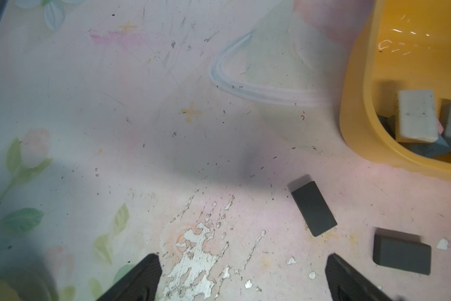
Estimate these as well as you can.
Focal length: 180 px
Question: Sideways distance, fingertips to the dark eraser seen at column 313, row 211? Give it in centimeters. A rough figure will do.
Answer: Probably 7 centimeters right.

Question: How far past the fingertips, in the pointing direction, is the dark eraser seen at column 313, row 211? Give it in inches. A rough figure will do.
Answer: 3 inches forward.

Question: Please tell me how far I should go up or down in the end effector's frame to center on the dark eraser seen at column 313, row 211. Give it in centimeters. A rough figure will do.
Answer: Move 4 centimeters down.

